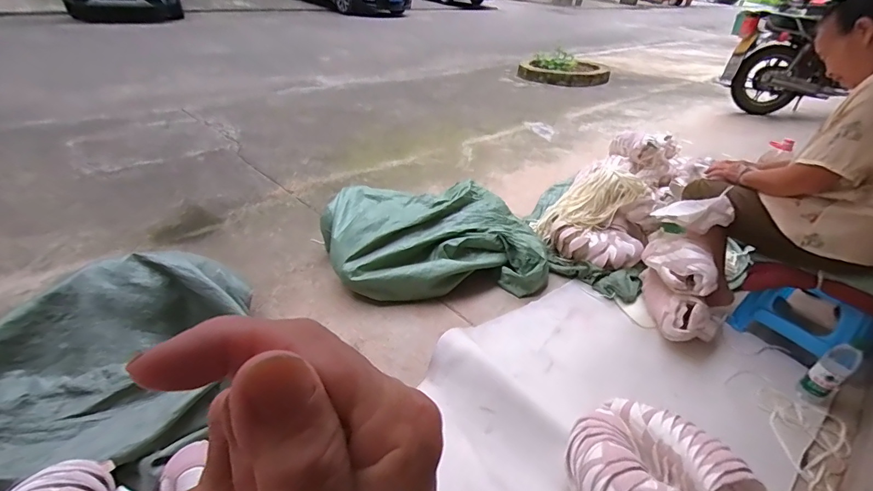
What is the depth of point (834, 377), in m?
1.045
